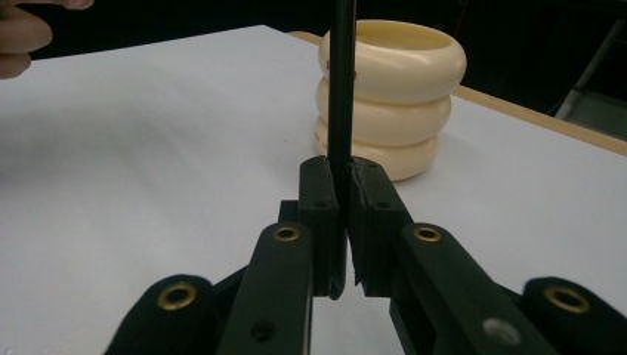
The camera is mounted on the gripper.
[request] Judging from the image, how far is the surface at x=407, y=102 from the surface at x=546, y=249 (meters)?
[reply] 0.130
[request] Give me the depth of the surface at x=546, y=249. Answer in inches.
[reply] 8.1
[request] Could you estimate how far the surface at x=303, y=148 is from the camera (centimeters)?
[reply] 28.2
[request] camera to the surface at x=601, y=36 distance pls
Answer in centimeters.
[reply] 123.6
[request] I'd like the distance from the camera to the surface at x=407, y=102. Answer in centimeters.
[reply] 20.5
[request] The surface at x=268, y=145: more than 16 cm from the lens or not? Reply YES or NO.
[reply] YES.
